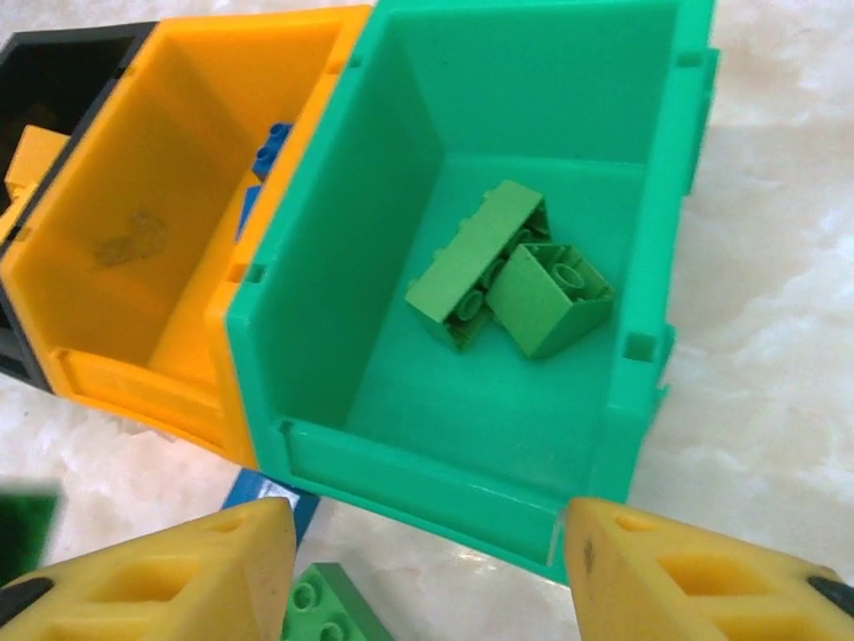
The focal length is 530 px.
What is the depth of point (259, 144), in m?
0.301
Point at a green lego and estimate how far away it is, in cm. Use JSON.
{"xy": [547, 297], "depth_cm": 18.3}
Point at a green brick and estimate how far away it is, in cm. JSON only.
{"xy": [327, 610], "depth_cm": 17.6}
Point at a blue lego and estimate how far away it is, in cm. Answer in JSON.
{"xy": [254, 486], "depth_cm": 20.6}
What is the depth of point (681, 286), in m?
0.202
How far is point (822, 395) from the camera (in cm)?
17.2
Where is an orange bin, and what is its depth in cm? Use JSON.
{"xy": [123, 270], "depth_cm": 24.5}
